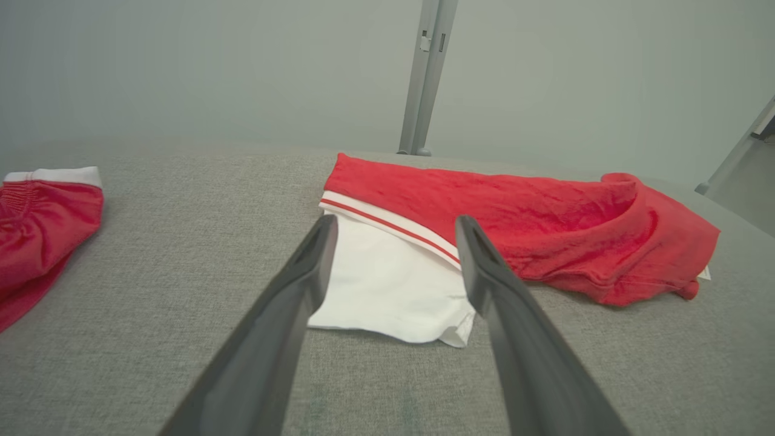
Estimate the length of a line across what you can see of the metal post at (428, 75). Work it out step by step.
Real size ≈ 6.7 cm
Opposite edges: (411, 73), (440, 78)
Size in pixels = sqrt((440 - 411)^2 + (78 - 73)^2) = 29 px
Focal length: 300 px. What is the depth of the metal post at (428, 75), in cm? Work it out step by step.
Depth = focal length * real size / size in pixels = 300 * 6.7 / 29 = 69.3 cm
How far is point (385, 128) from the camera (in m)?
0.708
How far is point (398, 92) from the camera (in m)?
0.664
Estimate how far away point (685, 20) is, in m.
0.641
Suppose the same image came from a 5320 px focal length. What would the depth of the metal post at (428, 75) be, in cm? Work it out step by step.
Depth = focal length * real size / size in pixels = 5320 * 6.7 / 29 = 1229.1 cm
